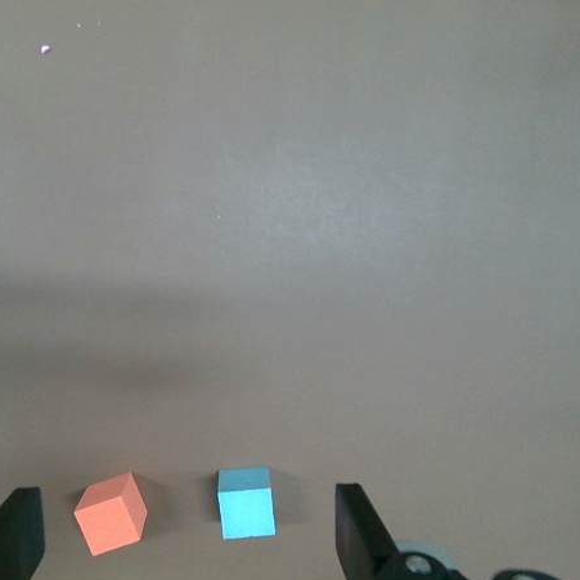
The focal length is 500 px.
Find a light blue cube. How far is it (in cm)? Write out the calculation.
Position in the image: (243, 489)
Endpoints: (242, 469), (249, 536)
Size in pixels = sqrt((249 - 242)**2 + (536 - 469)**2) = 67 px
Physical size ~ 7.7 cm
Depth = focal length * physical size / size in pixels = 500 * 7.7 / 67 = 57.5 cm
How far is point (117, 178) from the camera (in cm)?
57.3
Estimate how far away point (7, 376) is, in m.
0.61
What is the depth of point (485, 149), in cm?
56.2
